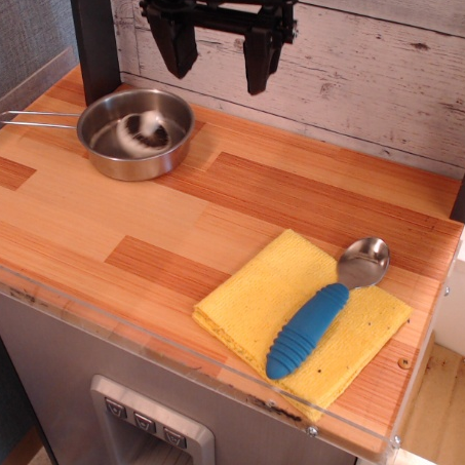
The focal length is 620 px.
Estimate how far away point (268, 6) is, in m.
0.349
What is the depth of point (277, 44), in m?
0.389
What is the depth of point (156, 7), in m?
0.380
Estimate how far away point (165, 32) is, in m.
0.387
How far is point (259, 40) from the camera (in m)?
0.361
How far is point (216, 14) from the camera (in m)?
0.375
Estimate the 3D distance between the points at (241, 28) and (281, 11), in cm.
2.9
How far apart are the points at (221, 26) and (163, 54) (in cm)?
4.6
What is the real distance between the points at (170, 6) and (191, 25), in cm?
1.7
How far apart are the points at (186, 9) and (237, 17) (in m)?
0.034
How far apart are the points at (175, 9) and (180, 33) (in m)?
0.022
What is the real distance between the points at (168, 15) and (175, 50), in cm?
2.5
